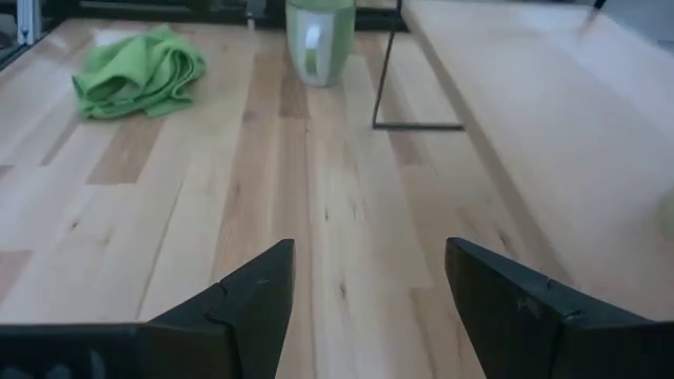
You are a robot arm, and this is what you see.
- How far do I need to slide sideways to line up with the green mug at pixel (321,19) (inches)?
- Left by 1.2 inches.
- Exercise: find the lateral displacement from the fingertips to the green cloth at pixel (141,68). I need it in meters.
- Left by 0.244 meters.
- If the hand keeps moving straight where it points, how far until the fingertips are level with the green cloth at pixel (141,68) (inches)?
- 13.0 inches.
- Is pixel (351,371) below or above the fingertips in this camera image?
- Below.
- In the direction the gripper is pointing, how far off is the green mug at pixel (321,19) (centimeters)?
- 35.1 centimeters.
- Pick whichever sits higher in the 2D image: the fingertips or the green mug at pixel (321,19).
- The green mug at pixel (321,19).
